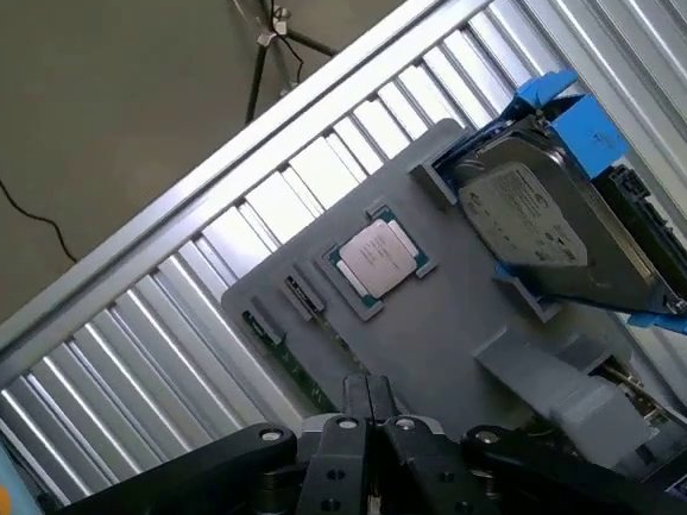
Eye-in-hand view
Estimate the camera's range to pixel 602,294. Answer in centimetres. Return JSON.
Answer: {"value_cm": 22.6}
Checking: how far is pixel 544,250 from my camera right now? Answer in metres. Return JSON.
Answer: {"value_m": 0.245}
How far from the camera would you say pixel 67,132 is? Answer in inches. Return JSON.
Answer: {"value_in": 45.5}
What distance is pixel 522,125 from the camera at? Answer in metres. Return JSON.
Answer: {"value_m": 0.191}
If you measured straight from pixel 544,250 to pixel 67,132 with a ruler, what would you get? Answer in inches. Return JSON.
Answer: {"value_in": 49.3}
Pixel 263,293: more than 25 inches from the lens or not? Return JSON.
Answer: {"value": false}
